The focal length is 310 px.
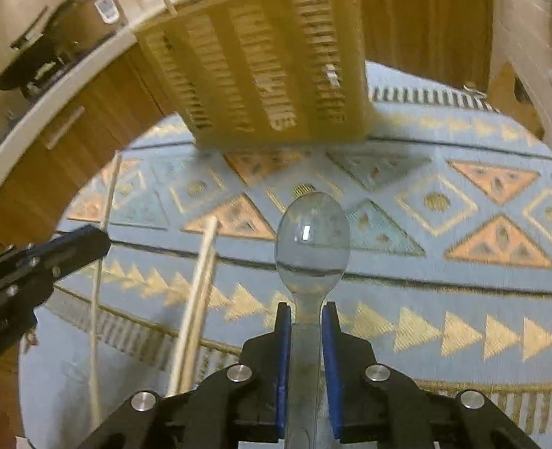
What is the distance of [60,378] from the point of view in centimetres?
20.6

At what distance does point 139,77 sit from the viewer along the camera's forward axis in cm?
77.8

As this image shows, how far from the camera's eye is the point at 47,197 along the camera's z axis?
1.844 feet

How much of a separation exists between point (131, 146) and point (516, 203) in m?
0.43

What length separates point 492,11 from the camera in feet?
2.13

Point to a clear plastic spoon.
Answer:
(312, 235)

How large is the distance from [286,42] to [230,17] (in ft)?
0.15

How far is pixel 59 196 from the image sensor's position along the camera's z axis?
593 millimetres

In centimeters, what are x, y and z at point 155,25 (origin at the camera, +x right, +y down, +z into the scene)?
(-10.1, -16.1, 19.9)

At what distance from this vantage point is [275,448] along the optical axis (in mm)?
142

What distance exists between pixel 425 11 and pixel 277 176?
0.98 m

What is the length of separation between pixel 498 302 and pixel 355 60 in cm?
19.3

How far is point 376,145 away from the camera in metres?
0.25

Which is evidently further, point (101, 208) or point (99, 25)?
point (99, 25)

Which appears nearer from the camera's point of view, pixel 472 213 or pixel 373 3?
pixel 472 213

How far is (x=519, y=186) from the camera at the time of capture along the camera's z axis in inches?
7.36

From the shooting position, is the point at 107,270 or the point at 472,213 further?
the point at 107,270

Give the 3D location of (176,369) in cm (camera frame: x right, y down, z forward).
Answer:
(-6.9, 9.5, 18.3)
